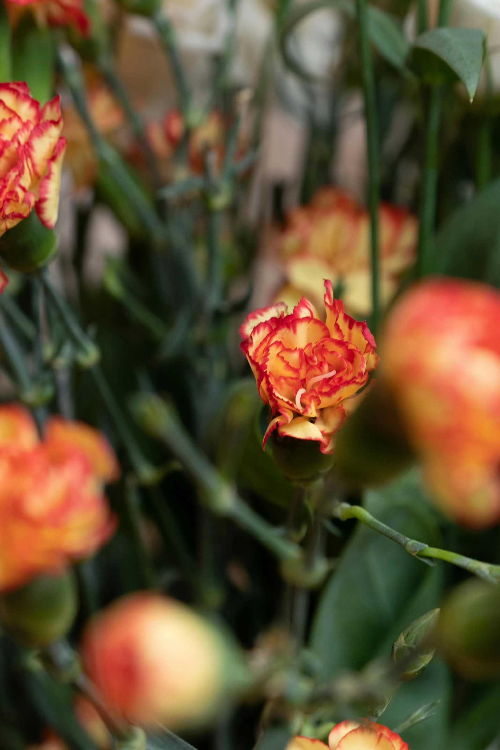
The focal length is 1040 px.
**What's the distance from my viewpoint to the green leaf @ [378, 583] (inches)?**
13.2 inches

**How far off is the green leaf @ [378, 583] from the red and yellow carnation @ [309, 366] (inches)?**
4.9 inches

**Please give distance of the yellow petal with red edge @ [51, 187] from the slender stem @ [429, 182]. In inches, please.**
5.1 inches

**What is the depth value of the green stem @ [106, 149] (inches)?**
15.0 inches

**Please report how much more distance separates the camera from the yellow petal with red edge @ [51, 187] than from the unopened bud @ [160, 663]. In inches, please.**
2.6 inches

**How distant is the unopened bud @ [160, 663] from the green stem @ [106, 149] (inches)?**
9.2 inches

